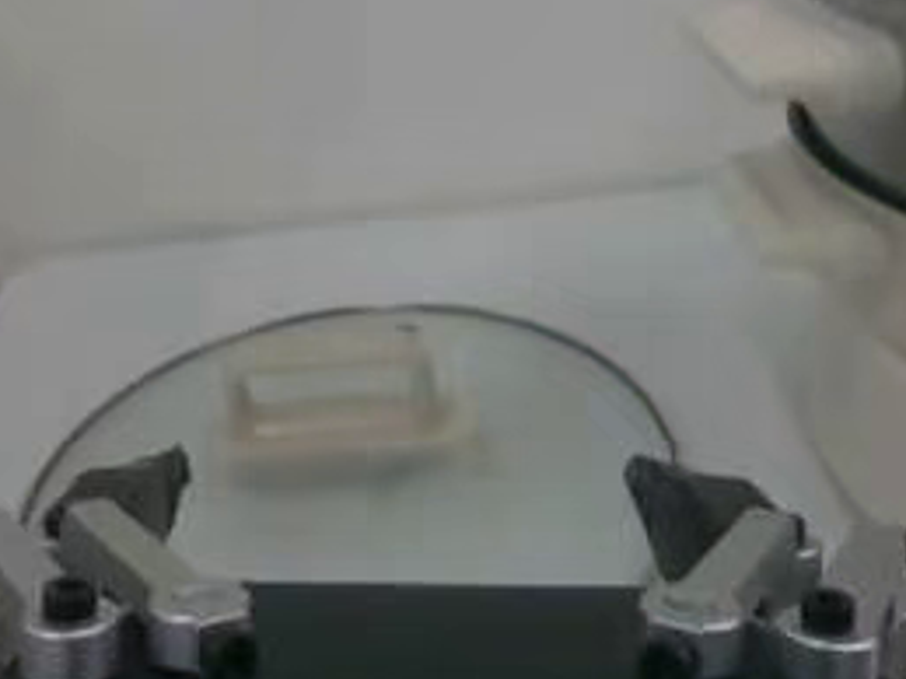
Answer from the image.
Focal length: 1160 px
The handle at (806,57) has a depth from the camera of 0.340 m.
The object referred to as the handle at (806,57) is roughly 0.067 m long.
